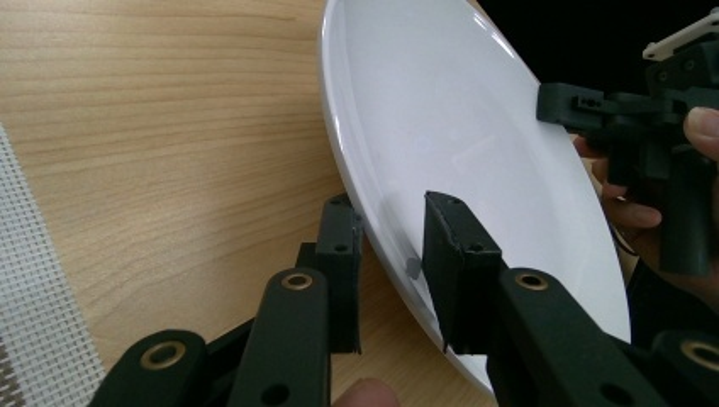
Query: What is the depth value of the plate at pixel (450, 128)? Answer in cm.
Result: I'd estimate 19.9 cm.
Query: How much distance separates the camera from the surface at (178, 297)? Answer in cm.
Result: Maybe 10.9 cm.
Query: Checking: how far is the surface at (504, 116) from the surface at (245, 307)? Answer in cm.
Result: roughly 19.3 cm
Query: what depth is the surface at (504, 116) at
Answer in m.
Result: It's roughly 0.232 m from the lens.
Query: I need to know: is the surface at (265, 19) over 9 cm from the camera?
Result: Yes
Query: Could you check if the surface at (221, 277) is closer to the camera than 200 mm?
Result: Yes
